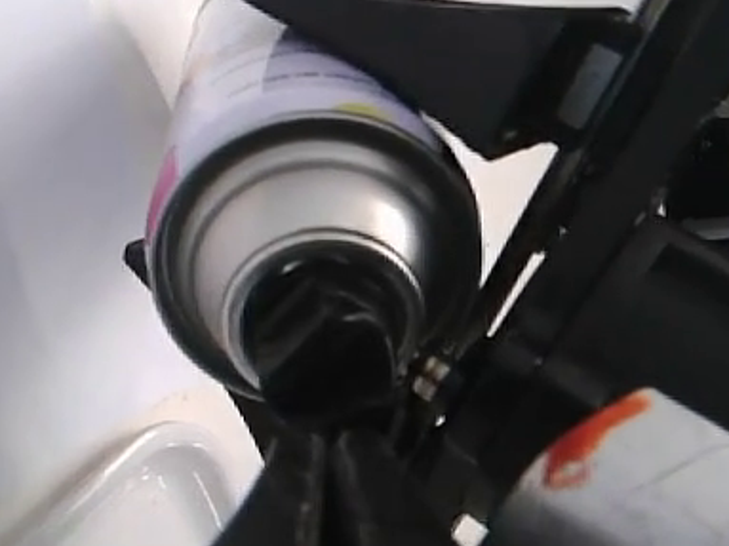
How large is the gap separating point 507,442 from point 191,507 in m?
0.157

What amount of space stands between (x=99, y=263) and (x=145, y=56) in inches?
2.61

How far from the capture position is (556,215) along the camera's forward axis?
16.1 cm

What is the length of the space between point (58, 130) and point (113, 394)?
7.5cm

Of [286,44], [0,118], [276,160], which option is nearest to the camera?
[276,160]

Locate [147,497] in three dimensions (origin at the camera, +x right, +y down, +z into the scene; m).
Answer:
(-0.061, 0.063, 0.260)

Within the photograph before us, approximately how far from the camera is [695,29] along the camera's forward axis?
0.479 feet

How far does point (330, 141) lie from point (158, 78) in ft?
0.539

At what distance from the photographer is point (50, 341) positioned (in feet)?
0.812

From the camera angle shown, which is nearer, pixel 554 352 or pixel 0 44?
pixel 554 352

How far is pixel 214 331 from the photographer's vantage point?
0.144 metres

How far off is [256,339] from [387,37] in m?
0.057

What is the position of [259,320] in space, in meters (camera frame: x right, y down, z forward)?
(-0.015, 0.007, 0.131)

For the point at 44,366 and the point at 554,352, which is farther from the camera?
the point at 44,366

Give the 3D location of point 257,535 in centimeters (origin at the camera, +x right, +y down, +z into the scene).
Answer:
(-1.0, 2.5, 8.8)

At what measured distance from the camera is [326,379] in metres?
0.126

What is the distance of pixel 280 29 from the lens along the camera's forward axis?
0.172 metres

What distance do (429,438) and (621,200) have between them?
4.8 centimetres

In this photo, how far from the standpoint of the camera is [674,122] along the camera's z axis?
145 mm

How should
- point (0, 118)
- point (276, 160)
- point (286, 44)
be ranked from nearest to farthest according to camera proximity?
point (276, 160)
point (286, 44)
point (0, 118)

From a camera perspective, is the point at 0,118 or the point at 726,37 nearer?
the point at 726,37

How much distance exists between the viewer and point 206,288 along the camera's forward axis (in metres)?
0.141

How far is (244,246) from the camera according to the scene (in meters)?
0.136
